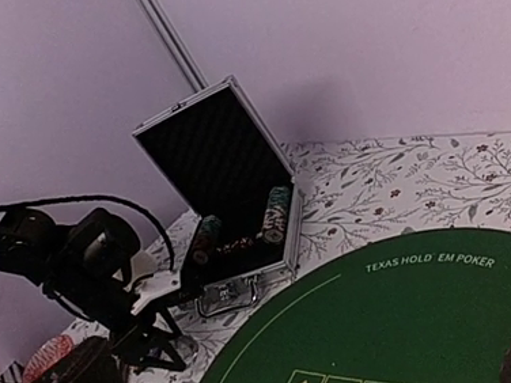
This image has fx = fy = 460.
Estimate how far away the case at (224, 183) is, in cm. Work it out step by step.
Real size ≈ 31.3 cm
Endpoints: (194, 94), (260, 290)
Apparent size = √((260 − 194)² + (290 − 94)²) = 207 px
Depth = focal length × real size ÷ apparent size = 460 × 31.3 ÷ 207 = 69.6 cm
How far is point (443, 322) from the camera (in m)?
0.428
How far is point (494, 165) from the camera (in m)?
0.604
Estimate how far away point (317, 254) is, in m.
0.636
